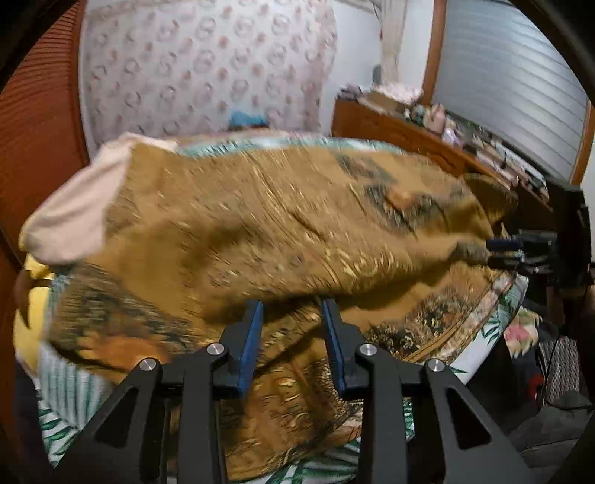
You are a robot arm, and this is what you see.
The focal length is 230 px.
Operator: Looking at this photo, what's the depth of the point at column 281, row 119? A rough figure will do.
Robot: 190cm
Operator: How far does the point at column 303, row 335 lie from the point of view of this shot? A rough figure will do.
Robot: 13cm
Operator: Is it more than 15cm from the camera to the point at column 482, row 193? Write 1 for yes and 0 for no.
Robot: 1
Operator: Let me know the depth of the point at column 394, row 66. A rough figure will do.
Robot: 146cm
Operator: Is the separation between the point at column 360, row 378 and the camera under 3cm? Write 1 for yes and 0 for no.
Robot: 0
